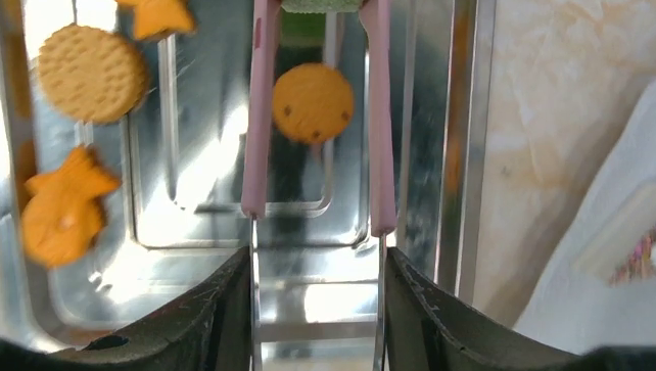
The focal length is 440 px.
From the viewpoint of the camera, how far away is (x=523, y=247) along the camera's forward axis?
270 millimetres

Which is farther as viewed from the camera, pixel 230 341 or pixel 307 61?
pixel 307 61

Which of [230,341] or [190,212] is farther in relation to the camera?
[190,212]

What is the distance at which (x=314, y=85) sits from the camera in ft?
0.77

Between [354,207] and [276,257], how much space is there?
53mm

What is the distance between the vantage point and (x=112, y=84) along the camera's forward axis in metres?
0.22

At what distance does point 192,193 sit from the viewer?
244 millimetres

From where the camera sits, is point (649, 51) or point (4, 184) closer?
point (4, 184)

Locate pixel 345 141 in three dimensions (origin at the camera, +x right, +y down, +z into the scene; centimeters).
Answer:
(1.0, -2.4, 24.8)

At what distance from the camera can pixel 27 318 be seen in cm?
23.7

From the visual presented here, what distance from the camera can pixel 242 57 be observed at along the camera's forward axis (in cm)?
23.4

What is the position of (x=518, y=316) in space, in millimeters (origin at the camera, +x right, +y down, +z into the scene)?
(122, 84, 279)

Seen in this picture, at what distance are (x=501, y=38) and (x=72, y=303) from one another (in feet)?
0.93

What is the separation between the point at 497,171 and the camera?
0.26 meters

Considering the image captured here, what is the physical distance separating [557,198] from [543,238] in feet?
0.09

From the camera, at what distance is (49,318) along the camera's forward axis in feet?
0.80

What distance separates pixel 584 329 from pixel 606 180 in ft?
0.33
